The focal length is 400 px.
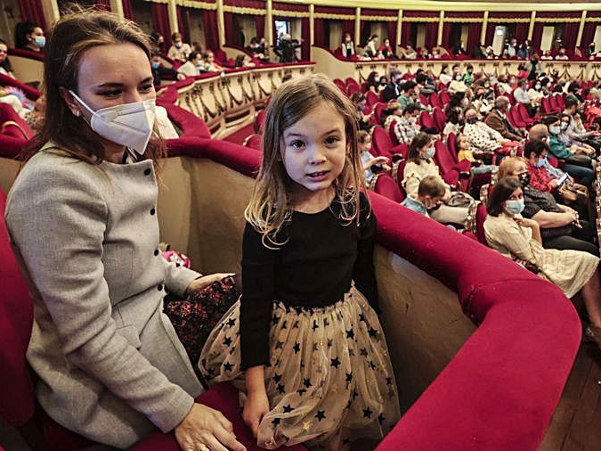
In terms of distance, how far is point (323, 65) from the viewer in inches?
520

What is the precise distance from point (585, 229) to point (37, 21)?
26.6 ft

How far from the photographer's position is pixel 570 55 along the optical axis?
621 inches

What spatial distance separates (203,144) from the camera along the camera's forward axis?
68.6 inches

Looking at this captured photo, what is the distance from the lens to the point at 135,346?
870mm

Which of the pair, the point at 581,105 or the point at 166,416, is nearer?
the point at 166,416

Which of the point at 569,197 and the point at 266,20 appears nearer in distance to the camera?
the point at 569,197

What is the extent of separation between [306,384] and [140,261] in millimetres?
471

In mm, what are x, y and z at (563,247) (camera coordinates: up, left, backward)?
(-161, -1933, -2887)

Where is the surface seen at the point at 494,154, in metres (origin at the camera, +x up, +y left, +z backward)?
(0.89, -2.44, -4.95)

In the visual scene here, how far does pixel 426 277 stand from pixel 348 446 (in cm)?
55

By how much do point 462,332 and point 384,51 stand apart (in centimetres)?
1495

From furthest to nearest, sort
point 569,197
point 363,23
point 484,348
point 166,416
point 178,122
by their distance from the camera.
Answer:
point 363,23 → point 569,197 → point 178,122 → point 166,416 → point 484,348

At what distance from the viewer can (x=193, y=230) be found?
196 cm

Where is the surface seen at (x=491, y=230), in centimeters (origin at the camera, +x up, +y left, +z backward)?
(-3, -118, -244)

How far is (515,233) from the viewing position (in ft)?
7.76

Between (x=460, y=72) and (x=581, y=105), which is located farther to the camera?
(x=460, y=72)

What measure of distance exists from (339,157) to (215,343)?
550 millimetres

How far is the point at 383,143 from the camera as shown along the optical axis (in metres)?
4.68

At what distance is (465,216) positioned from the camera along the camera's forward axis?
3045 millimetres

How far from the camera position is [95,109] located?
2.62 feet

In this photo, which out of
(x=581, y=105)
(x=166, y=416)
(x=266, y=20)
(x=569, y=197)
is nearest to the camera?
(x=166, y=416)

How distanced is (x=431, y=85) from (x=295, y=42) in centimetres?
491
